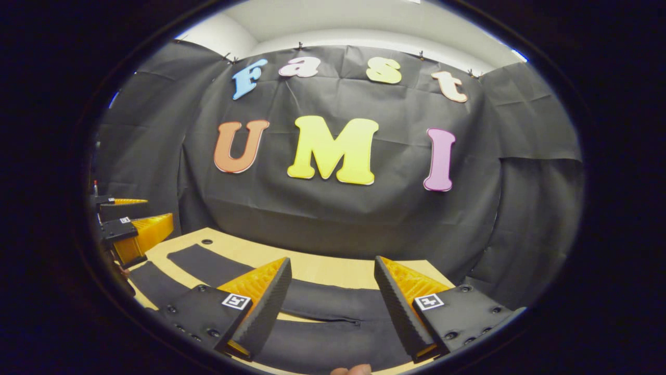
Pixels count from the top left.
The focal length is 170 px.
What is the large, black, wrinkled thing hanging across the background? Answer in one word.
Curtain

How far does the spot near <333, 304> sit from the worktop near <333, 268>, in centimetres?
21.9 cm

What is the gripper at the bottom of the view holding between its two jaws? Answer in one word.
Nothing

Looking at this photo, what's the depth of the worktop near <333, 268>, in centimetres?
55.4 cm

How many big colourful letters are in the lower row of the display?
There are three letters in the lower row.

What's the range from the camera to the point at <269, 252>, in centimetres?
62.5 cm

